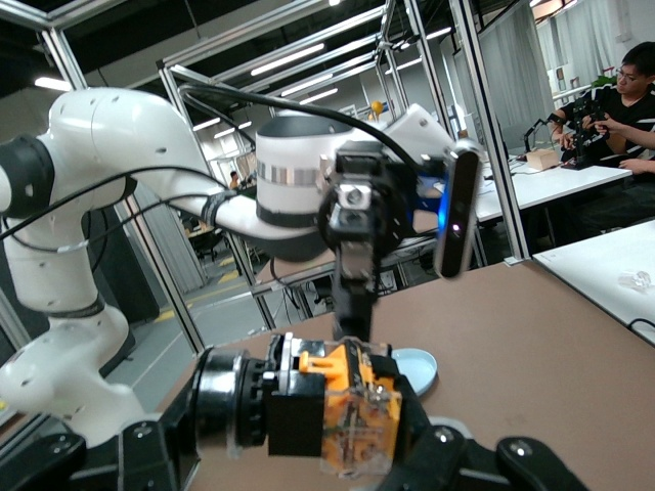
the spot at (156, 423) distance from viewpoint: 12 centimeters
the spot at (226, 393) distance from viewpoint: 12 centimeters
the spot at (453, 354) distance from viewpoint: 91 centimeters
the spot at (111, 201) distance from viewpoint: 55 centimeters
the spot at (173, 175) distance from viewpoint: 46 centimeters
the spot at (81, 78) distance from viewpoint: 125 centimeters
